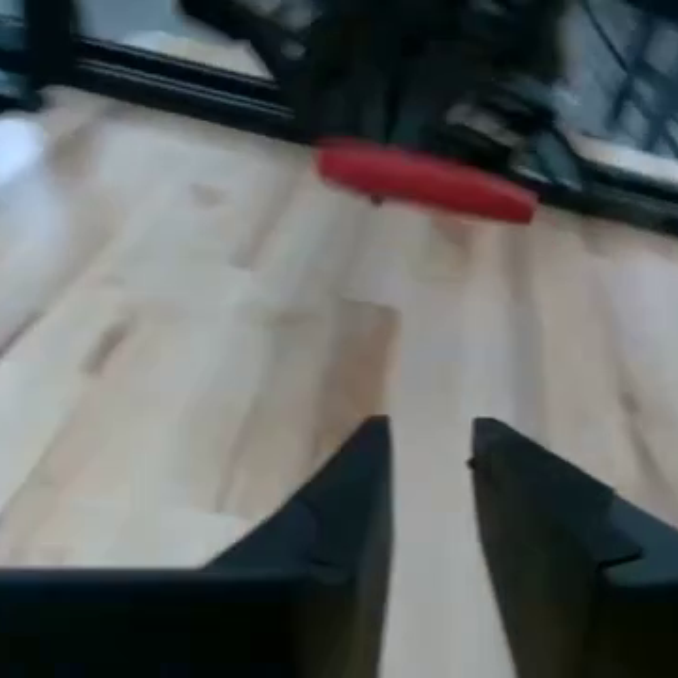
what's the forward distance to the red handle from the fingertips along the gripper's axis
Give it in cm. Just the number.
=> 10.2
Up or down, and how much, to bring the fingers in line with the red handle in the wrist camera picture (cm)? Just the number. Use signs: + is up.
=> 3.9
